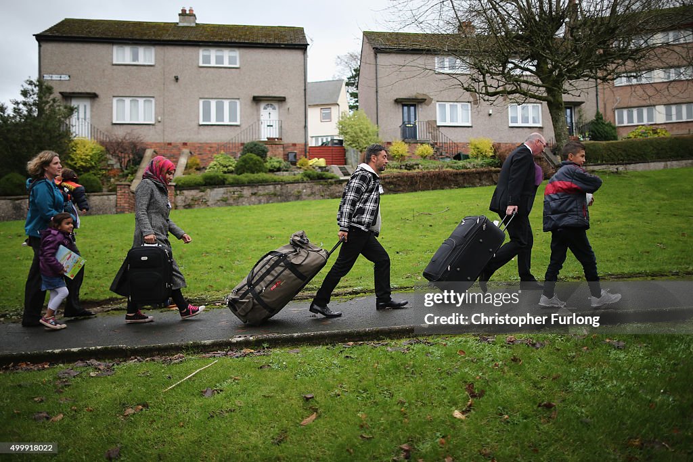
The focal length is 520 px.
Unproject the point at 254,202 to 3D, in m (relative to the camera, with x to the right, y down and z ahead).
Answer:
(-3.51, -1.09, 19.75)

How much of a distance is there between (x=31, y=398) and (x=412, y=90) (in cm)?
2940

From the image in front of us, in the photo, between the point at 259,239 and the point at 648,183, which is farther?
the point at 648,183

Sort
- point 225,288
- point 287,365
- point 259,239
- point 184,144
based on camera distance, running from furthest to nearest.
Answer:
point 184,144
point 259,239
point 225,288
point 287,365

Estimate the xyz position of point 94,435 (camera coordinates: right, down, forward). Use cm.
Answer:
(-176, 143, 360)

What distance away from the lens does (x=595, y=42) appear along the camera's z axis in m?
15.4

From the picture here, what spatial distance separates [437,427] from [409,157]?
1011 inches

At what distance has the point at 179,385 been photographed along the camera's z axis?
421 centimetres

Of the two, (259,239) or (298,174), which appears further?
(298,174)

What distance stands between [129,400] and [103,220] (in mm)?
13852

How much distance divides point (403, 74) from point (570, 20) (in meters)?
15.6

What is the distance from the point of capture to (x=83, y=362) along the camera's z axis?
4.93 meters

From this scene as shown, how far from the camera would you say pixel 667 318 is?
5129 mm

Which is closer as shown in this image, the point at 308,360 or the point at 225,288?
the point at 308,360

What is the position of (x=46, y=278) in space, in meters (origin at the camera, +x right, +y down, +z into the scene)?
(-3.62, 0.57, 6.24)

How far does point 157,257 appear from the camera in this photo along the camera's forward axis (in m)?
6.11

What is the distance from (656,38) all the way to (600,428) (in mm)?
18861

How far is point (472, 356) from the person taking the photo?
444cm

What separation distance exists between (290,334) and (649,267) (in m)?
6.54

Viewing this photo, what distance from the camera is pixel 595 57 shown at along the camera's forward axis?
53.4ft

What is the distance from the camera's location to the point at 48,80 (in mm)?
27672

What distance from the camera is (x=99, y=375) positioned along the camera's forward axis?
14.8 feet

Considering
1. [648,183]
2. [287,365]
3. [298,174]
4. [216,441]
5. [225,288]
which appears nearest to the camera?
[216,441]
